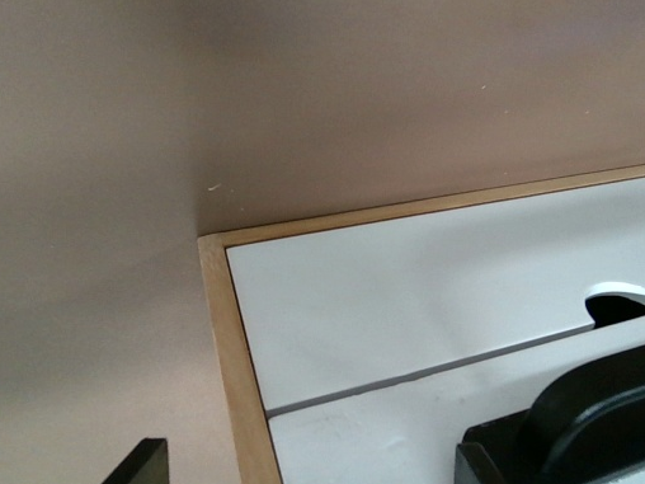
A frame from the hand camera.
Q1. Which is closest to the camera between the point at (594,318) and the point at (622,80)? Format: JSON
A1. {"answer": "point at (594,318)"}

Q2. Which is closest to the camera between the point at (589,191) and the point at (293,23)? Format: JSON
A2. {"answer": "point at (293,23)"}

Q3. What's the depth of the point at (380,226) in this frame in cm? Round it. Format: JSON
A3. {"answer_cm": 27}

Q4. How far back from the lens is the point at (392,134) in cm? Round it. Format: JSON
A4. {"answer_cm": 26}

Q5. depth of the point at (503,62)
Answer in cm. Round it. Format: JSON
A5. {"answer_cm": 25}

